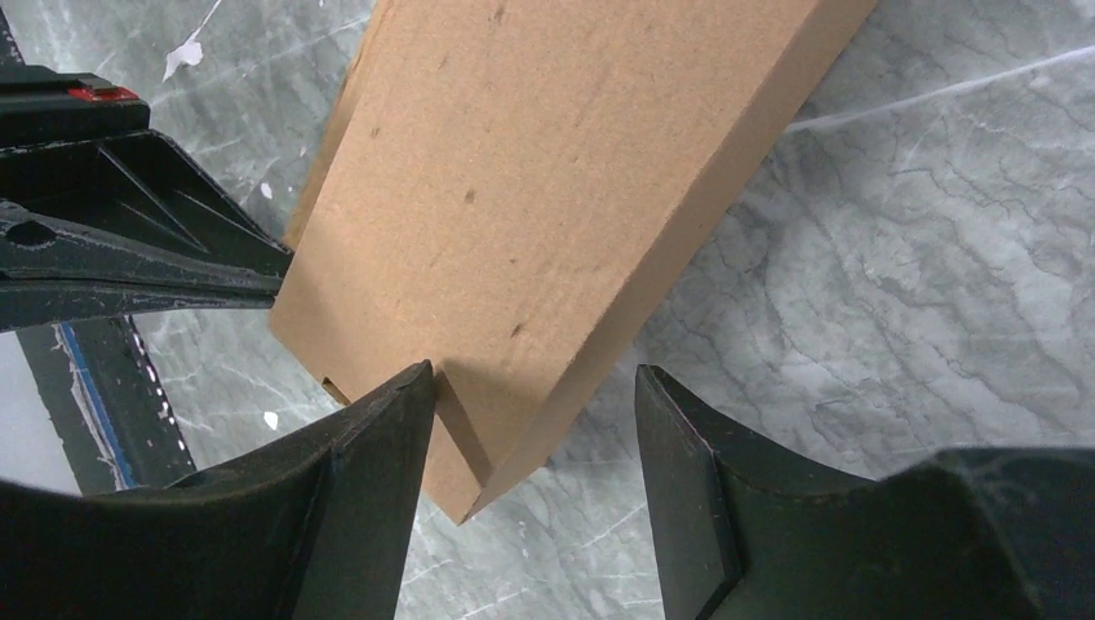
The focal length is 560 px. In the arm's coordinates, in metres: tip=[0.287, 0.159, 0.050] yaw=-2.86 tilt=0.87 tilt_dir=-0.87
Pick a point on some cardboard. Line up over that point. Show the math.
Cardboard: at (564, 125)
Where the gripper would land: (536, 377)
Gap right in the picture: about 0.014 m
Gap up in the picture: about 0.063 m
Picture right, in the arm's axes = (cos(yaw), sin(yaw)) = (cos(-2.86), sin(-2.86)) = (-0.961, -0.278)
Picture up, in the arm's axes = (-sin(yaw), cos(yaw)) = (0.278, -0.961)
Move = gap right * picture right + gap up * picture up = 0.014 * (-0.961, -0.278) + 0.063 * (0.278, -0.961) = (0.004, -0.064) m
New position = tip + move = (0.287, 0.159) + (0.004, -0.064) = (0.291, 0.095) m
Distance to move = sqrt(0.004^2 + (-0.064)^2) = 0.064 m
Lined up to begin with (within 0.02 m)? 0.064 >= 0.02, so no
